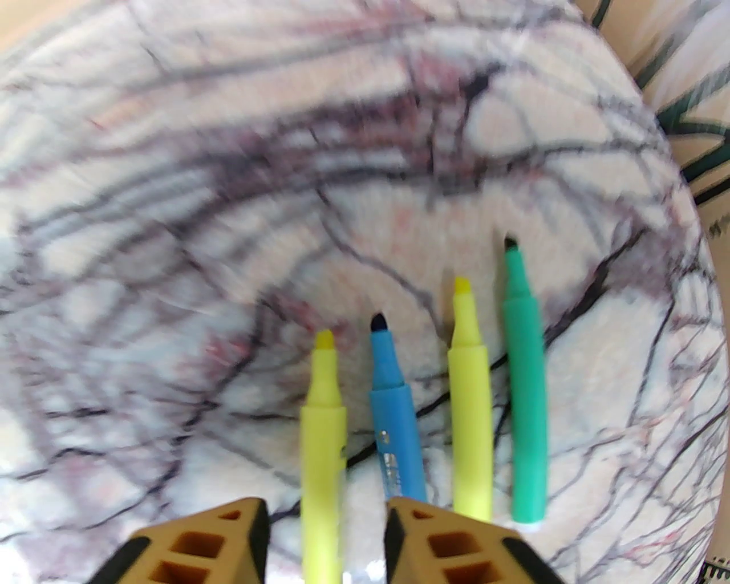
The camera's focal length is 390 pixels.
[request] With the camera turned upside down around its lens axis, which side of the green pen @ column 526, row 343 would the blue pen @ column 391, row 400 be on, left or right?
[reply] Right
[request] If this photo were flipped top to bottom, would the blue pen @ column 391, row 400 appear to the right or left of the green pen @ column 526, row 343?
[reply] Left
